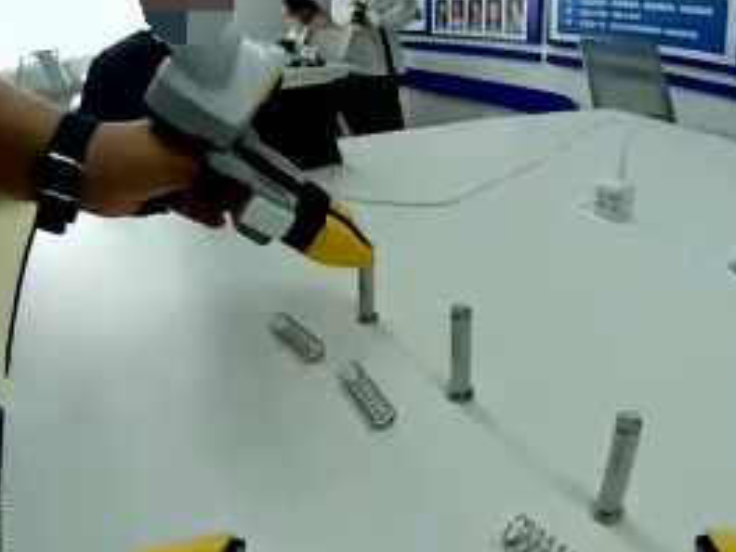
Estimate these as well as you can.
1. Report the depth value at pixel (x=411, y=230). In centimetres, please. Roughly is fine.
about 58 cm
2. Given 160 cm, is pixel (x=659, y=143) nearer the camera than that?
yes
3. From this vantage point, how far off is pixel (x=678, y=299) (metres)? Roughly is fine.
about 0.42 m
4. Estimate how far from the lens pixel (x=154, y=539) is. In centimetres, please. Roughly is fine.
about 25 cm
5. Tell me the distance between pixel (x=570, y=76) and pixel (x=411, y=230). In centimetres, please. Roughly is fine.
about 259 cm
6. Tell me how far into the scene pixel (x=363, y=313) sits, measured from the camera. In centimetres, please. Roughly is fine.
about 42 cm
